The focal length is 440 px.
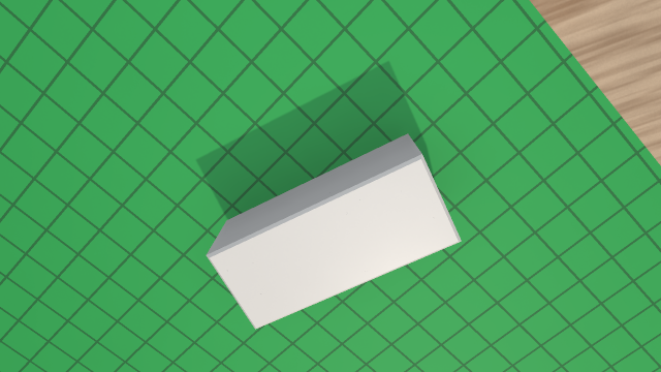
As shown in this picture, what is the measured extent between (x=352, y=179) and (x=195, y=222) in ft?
0.29

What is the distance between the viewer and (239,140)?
202mm

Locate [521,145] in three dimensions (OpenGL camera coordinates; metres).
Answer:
(0.088, 0.019, -0.201)

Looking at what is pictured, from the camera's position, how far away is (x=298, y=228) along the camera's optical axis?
17.5 cm

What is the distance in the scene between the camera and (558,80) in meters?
0.19

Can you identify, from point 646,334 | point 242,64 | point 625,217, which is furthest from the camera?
point 646,334

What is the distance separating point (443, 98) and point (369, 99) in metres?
0.03

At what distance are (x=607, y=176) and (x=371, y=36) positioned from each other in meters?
0.13

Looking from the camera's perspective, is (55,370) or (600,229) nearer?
(600,229)

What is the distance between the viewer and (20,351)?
0.24 m

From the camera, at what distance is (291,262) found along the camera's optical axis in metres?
0.18

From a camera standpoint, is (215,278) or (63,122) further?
(215,278)

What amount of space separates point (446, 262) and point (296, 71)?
120 millimetres

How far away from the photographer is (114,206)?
0.21 metres

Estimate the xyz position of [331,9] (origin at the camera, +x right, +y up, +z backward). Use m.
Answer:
(0.000, 0.074, -0.183)

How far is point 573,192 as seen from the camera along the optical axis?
20.8cm

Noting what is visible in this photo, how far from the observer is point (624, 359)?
0.787ft

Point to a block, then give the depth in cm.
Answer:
(334, 233), 17.5 cm
